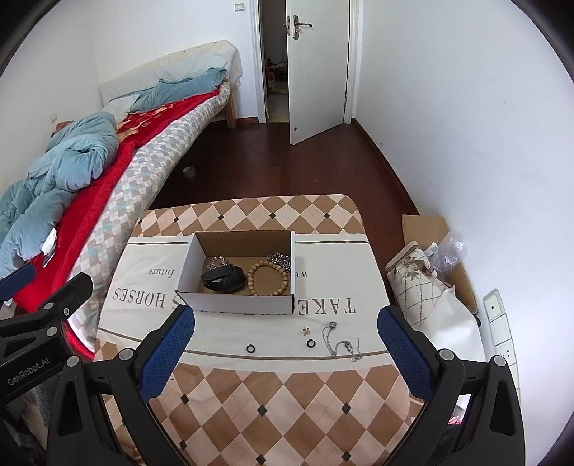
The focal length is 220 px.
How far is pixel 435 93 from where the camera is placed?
660mm

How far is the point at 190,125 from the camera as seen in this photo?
0.955 meters

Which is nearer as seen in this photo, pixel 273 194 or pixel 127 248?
pixel 127 248

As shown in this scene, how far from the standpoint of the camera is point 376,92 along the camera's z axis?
129.5 cm

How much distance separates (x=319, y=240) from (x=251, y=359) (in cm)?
26.0

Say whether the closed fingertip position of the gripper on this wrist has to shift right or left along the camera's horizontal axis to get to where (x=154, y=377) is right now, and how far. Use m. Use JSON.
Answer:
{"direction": "left", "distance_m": 0.051}

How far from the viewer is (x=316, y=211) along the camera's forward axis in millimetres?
498

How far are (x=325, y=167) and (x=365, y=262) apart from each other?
116.3 cm

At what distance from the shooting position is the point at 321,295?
1.202 feet

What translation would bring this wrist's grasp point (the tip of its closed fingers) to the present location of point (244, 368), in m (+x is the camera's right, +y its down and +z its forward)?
(-0.062, 0.150, 0.161)

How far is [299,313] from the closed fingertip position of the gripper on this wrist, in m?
0.232

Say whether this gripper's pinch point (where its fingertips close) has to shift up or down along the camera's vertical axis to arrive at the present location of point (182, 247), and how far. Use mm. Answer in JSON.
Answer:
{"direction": "up", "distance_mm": 30}

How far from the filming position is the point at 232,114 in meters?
1.840

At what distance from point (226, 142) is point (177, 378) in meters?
1.859

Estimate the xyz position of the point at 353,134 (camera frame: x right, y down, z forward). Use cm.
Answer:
(63.4, -101.8, 180.5)

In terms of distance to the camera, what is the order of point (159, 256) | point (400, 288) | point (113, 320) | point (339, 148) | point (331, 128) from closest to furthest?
point (113, 320) → point (159, 256) → point (400, 288) → point (339, 148) → point (331, 128)

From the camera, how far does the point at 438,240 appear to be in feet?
2.376

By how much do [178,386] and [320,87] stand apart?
193.8cm

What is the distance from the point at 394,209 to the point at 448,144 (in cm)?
53.3

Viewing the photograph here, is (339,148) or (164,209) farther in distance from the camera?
(339,148)

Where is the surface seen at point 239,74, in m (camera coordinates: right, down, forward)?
(-0.417, -1.544, 1.541)

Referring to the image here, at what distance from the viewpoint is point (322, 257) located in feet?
1.369

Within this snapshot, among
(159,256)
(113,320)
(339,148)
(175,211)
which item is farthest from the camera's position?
(339,148)

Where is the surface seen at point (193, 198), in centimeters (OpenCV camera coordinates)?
(-56.7, -28.1, 126.0)

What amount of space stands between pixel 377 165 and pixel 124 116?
7.120 ft

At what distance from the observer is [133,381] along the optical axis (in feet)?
0.165

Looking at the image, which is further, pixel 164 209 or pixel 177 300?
pixel 164 209
